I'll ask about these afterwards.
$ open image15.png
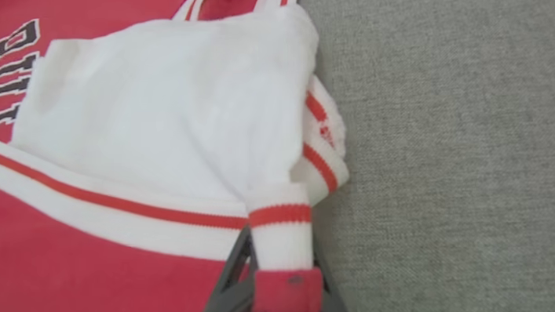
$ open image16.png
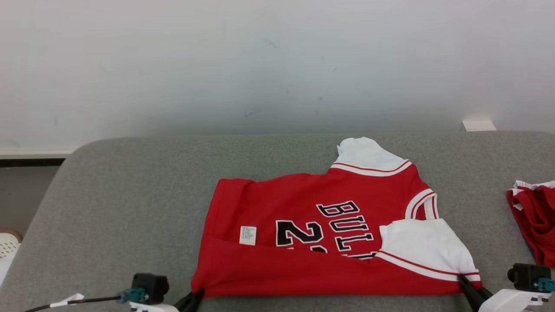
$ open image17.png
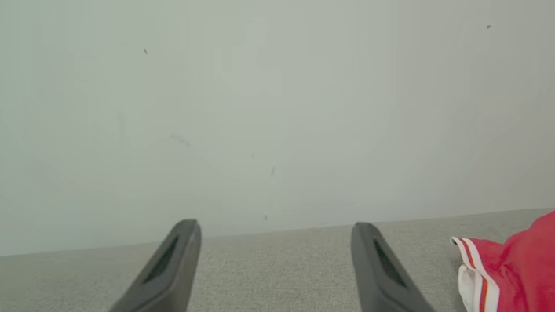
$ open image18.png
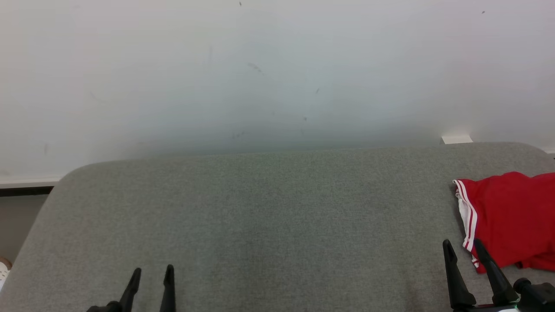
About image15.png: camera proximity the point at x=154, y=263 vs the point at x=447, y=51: point at x=154, y=263
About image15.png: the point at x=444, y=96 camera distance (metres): 0.141
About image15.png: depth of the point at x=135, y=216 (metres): 0.132
